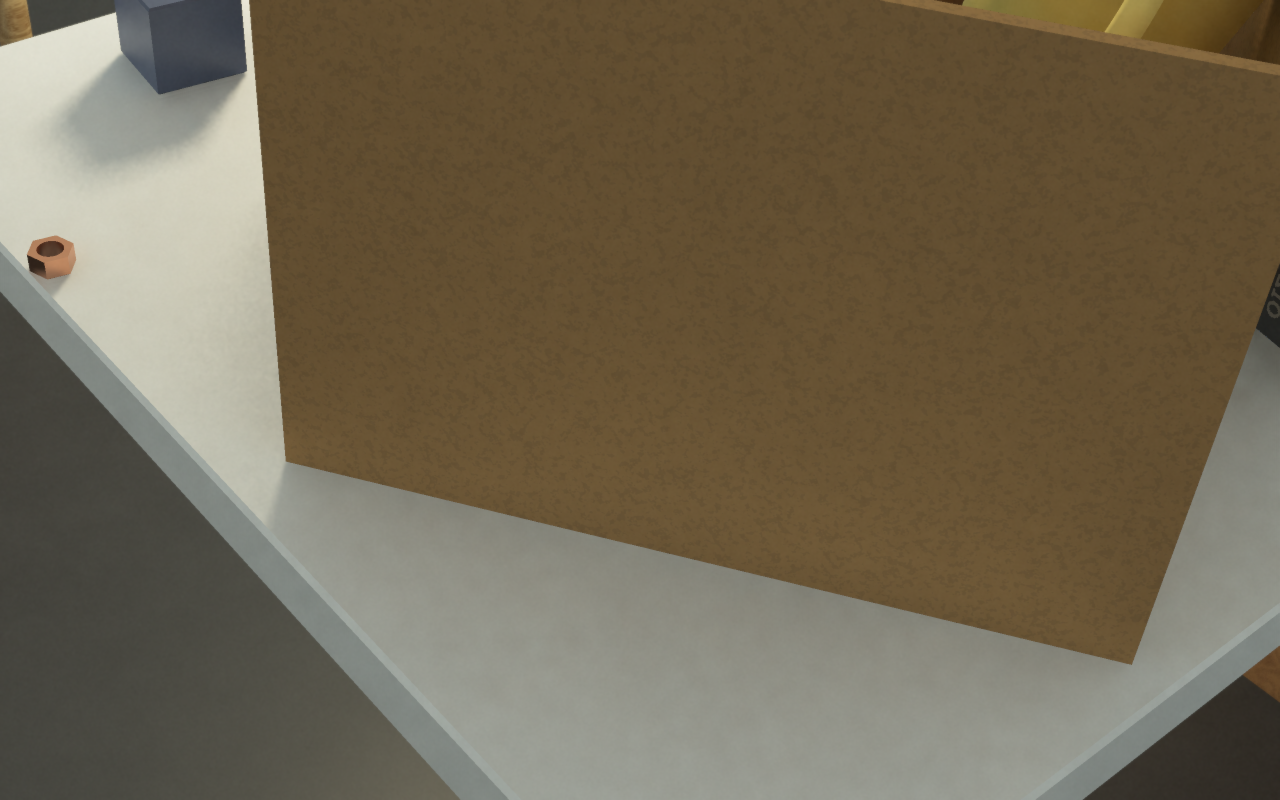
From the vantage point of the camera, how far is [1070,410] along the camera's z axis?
544mm

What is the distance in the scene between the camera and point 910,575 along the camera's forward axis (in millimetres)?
604

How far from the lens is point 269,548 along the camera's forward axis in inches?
24.57

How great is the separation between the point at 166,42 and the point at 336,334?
0.893ft

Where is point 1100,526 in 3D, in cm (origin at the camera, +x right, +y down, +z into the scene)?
(14.4, 4.0, 56.9)

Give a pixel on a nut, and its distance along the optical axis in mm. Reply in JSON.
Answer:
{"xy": [51, 257], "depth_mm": 716}

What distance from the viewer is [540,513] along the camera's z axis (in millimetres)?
631

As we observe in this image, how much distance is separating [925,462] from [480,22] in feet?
0.63

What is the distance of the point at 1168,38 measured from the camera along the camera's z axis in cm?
55.9

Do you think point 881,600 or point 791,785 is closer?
point 791,785

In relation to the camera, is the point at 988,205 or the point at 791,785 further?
the point at 791,785

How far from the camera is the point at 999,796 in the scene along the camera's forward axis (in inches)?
21.96

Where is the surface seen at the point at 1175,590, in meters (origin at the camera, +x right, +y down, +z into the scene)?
(0.185, 0.066, 0.630)

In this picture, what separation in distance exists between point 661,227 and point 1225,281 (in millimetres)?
161

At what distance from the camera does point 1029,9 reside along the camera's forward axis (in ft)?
1.89

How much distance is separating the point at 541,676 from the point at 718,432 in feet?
0.32

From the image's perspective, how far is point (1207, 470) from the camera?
2.228 feet

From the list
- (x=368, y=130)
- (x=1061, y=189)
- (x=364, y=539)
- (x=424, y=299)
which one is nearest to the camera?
(x=1061, y=189)
